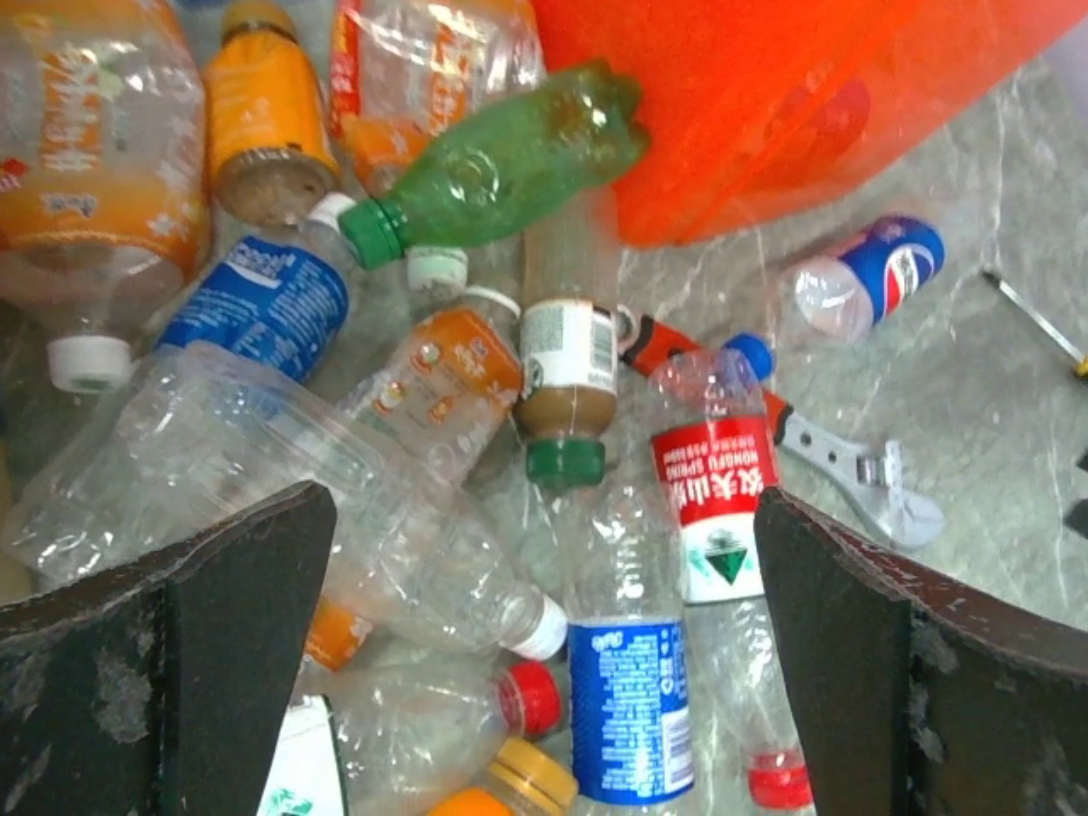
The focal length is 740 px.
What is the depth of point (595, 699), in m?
0.33
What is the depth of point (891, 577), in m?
0.10
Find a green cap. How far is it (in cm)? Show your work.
Pixel: (565, 463)
Endpoints: (526, 464), (604, 464)
Apparent size = 604 - 526 = 78 px
Real size: about 3.9 cm
Distance from the camera = focal length * real size / apparent size = 740 * 3.9 / 78 = 37.0 cm
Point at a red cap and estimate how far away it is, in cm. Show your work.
Pixel: (529, 701)
Endpoints: (513, 665), (547, 732)
Apparent size = sqrt((547 - 513)^2 + (732 - 665)^2) = 75 px
Real size: about 3.4 cm
Distance from the camera = focal length * real size / apparent size = 740 * 3.4 / 75 = 33.5 cm
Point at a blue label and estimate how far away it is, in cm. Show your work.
Pixel: (624, 658)
Endpoints: (571, 716), (686, 711)
Apparent size = sqrt((686 - 571)^2 + (716 - 711)^2) = 115 px
Real size: about 5.3 cm
Distance from the camera = focal length * real size / apparent size = 740 * 5.3 / 115 = 34.1 cm
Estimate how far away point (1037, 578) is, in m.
0.49
